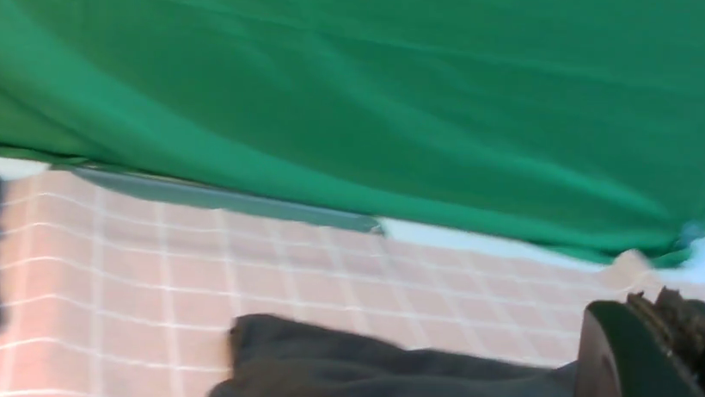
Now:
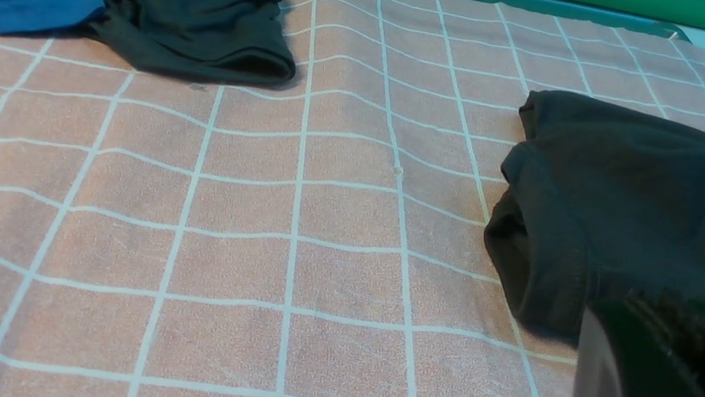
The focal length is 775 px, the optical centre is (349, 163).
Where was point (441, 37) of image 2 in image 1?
[159, 254]
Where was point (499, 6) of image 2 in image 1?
[219, 212]
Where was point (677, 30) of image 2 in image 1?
[376, 224]
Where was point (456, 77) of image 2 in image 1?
[171, 299]
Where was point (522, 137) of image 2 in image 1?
[228, 364]
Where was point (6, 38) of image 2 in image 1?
out of view
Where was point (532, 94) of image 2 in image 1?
[238, 318]
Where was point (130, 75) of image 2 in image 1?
out of view
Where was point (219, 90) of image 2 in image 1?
out of view
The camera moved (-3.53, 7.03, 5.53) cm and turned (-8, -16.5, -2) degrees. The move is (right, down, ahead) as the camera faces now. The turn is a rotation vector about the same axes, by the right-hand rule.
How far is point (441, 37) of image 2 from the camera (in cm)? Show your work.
Match in image 1: (159, 254)
Lens distortion: small
Corrected for the turn = (159, 254) rotated by (8, 16.5, 2) degrees = (386, 141)
Parallax in y = 141 - 37 = 104 px
Pixels from centre = 141 - 163 = -22 px
Depth = (focal length * move down - pixels from centre * move ahead) / parallax = (775 * 7.03 - (-22) * 5.53) / 104 = (5448.25 - (-121.66)) / 104 = 5569.91 / 104 = 53.6 cm
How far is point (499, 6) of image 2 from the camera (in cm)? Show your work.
Match in image 1: (219, 212)
Lens distortion: small
Corrected for the turn = (219, 212) rotated by (8, 16.5, 2) degrees = (444, 102)
Parallax in y = 102 - 6 = 96 px
Pixels from centre = 102 - 163 = -61 px
Depth = (focal length * move down - pixels from centre * move ahead) / parallax = (775 * 7.03 - (-61) * 5.53) / 96 = (5448.25 - (-337.33)) / 96 = 5785.58 / 96 = 60.3 cm
